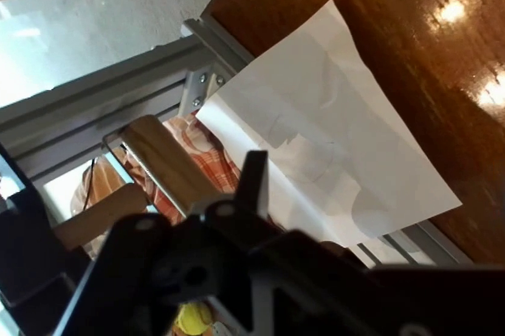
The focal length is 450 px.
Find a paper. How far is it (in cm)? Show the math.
Position in the image: (302, 107)
Opposite edges: (262, 55), (377, 236)
Span in the image = sqrt((377 - 262)**2 + (236 - 55)**2) = 214 px
Real span ~ 21.7 cm
Depth = focal length * real span / span in the image = 450 * 21.7 / 214 = 45.6 cm
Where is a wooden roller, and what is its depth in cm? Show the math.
Position in the image: (159, 153)
Opposite edges: (132, 121), (198, 201)
Span in the image = sqrt((198 - 132)**2 + (201 - 121)**2) = 104 px
Real span ~ 10.0 cm
Depth = focal length * real span / span in the image = 450 * 10.0 / 104 = 43.3 cm
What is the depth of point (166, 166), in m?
0.408
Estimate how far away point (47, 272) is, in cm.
31.5
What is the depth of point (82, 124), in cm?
39.6
